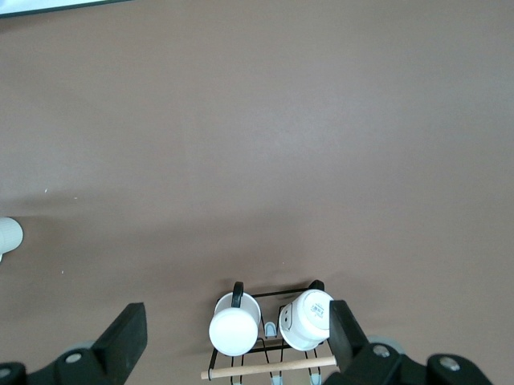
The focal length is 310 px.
**Question:** Estimate the straight-line distance from the gripper tips to the cup at [236, 320].
[A] 0.425 metres
[B] 0.746 metres
**Answer:** A

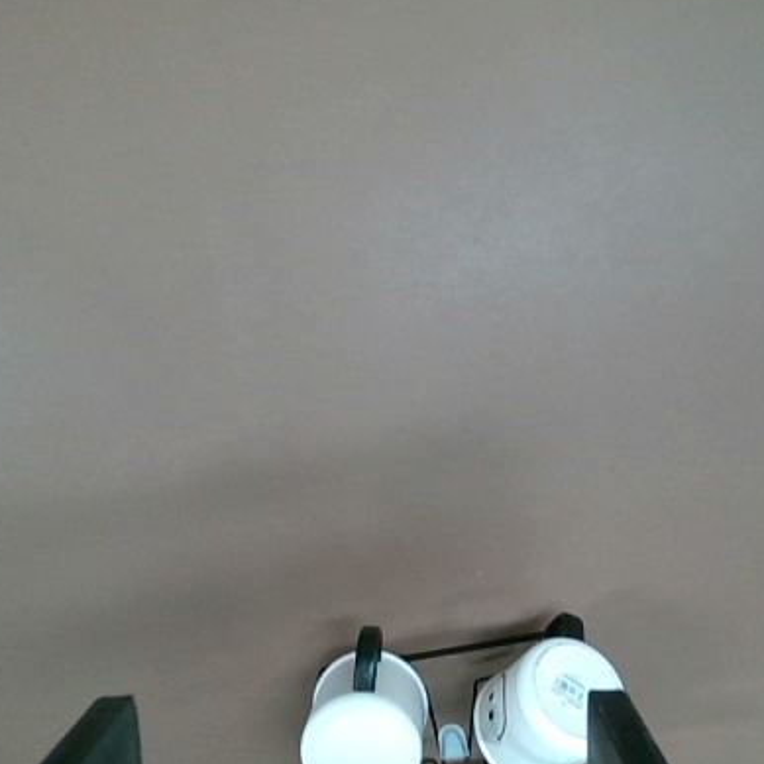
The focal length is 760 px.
**Question:** Estimate the straight-line distance from the gripper tips to the cup at [368, 711].
[A] 0.196 metres
[B] 0.844 metres
[C] 1.750 metres
[D] 0.407 metres
**Answer:** D

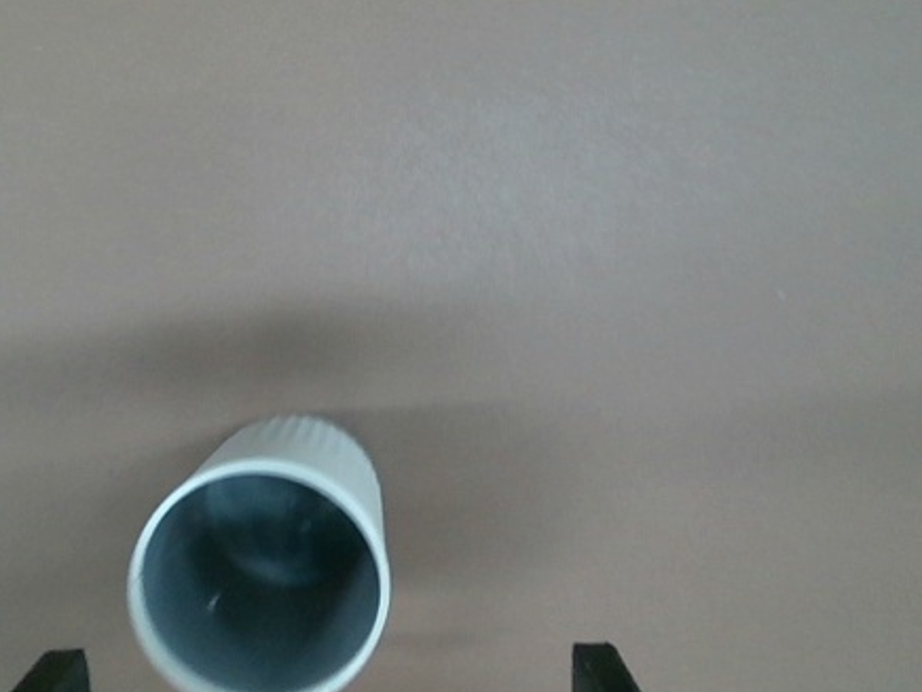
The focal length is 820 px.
**Question:** Estimate the straight-line distance from the gripper tips to the cup.
[A] 0.659 metres
[B] 0.359 metres
[C] 0.196 metres
[D] 1.210 metres
**Answer:** C

